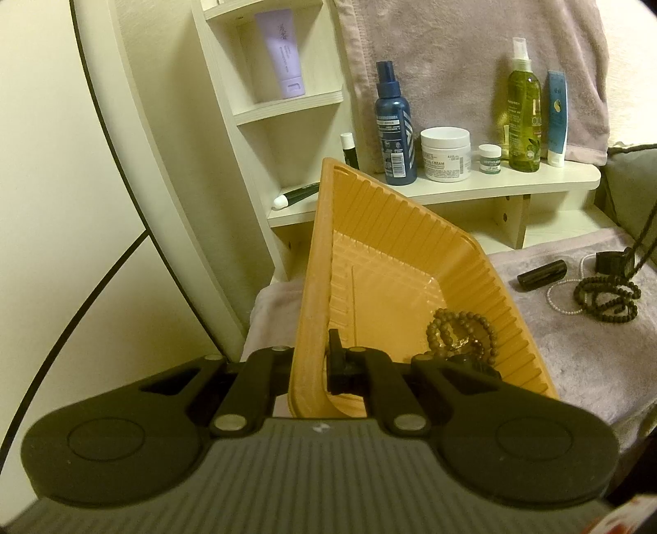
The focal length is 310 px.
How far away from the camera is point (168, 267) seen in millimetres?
475

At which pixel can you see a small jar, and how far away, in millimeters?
(489, 159), 328 millimeters

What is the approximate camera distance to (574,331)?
23.0cm

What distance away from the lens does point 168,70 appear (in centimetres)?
32.8

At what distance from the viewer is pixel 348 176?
0.909 ft

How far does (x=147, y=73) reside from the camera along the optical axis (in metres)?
0.326

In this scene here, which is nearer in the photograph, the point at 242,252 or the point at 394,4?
the point at 394,4

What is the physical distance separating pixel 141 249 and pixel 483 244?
1.659 ft

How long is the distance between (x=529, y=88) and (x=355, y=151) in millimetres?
245

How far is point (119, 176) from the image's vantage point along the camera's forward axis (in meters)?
0.365

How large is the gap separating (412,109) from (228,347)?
1.820 feet

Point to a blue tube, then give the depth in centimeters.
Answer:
(557, 119), 29.2 centimeters

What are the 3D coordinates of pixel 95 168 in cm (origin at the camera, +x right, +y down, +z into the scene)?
(-30.9, -12.6, 31.8)

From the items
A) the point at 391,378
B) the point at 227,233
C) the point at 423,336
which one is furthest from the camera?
the point at 227,233

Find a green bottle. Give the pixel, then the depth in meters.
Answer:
[524, 119], 0.287 meters

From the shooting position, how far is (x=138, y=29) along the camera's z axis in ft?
0.916

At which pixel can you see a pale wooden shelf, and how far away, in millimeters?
(513, 187), 305 millimeters

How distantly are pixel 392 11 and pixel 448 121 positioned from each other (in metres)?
0.160

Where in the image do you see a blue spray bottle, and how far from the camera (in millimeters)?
[391,127], 314 millimeters

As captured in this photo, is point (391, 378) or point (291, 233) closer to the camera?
point (391, 378)

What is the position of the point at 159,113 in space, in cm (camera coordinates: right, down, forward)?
(-23.9, -21.8, 36.5)

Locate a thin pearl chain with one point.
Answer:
(563, 297)

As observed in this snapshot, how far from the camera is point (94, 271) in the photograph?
0.313 m
